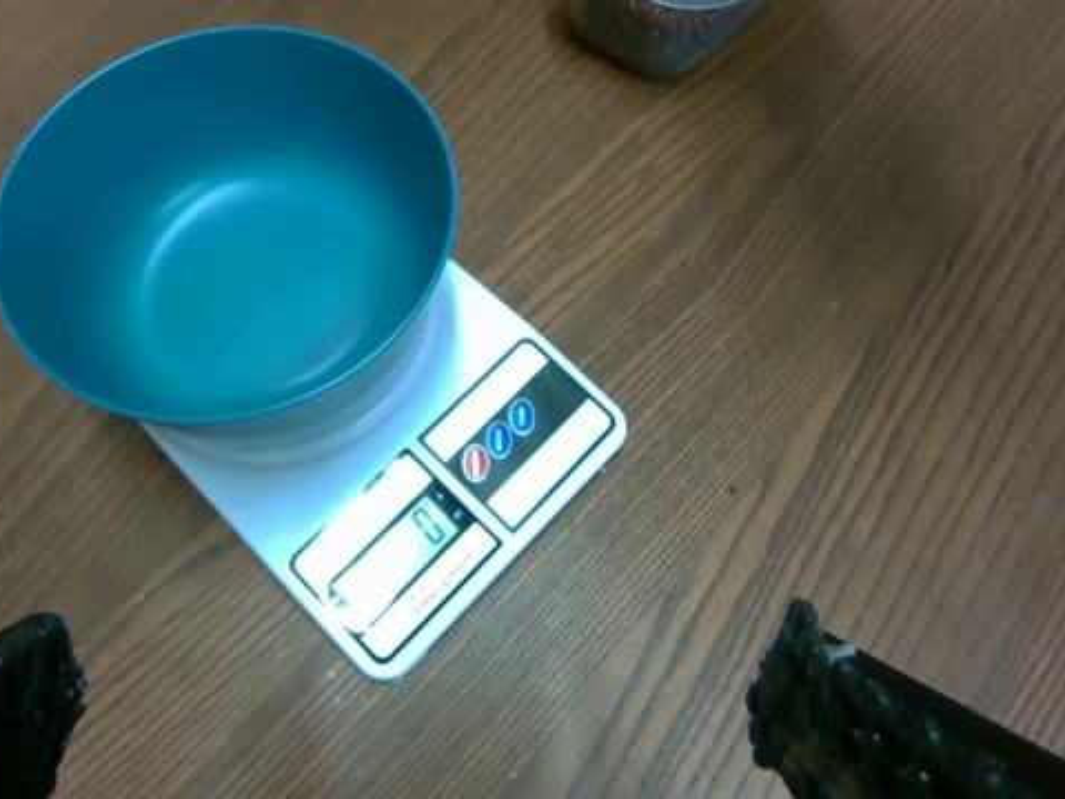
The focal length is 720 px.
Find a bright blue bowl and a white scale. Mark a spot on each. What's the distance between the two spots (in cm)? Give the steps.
Bright blue bowl: at (222, 225), depth ~ 32.3 cm
White scale: at (391, 496), depth ~ 29.6 cm
Offset across the image ~ 14.1 cm
Depth offset = 32.3 - 29.6 = 2.7 cm
Straight-line distance = sqrt(offset across the image**2 + depth offset**2) = sqrt(14.1**2 + 2.7**2) = 14.4 cm
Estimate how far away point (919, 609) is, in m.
0.291
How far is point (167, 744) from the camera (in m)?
0.281
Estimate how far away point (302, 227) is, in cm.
32.3
